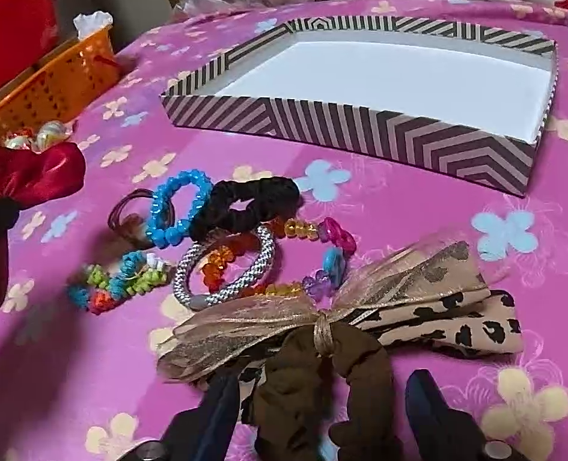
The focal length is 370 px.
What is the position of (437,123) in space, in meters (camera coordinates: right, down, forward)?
(0.081, -0.060, 0.182)

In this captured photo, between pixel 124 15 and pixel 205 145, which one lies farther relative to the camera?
pixel 124 15

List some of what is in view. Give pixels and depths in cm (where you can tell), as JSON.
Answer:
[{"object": "striped empty tray", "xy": [374, 134], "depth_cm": 21.8}, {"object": "black scrunchie", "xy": [247, 207], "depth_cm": 19.0}, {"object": "leopard-print bow", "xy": [326, 375]}, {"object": "silver bangle", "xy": [226, 273]}, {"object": "blue bead bracelet", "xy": [178, 210]}]

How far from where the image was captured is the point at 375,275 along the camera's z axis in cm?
14.0

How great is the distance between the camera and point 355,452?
0.101 metres

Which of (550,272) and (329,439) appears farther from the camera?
(550,272)

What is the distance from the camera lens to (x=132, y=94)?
1.727 feet

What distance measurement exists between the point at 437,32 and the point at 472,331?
347mm

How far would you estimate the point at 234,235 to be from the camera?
0.207m

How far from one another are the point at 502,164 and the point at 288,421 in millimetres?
165

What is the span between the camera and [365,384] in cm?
11.7

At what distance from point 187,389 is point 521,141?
0.660 feet

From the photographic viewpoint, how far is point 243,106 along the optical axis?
0.897ft

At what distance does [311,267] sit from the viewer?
0.600ft

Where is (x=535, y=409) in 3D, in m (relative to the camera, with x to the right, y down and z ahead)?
(0.094, 0.064, 0.104)

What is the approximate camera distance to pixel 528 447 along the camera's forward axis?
9.5 cm

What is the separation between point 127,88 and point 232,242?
0.513 metres

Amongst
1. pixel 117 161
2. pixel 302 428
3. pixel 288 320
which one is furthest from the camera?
pixel 117 161
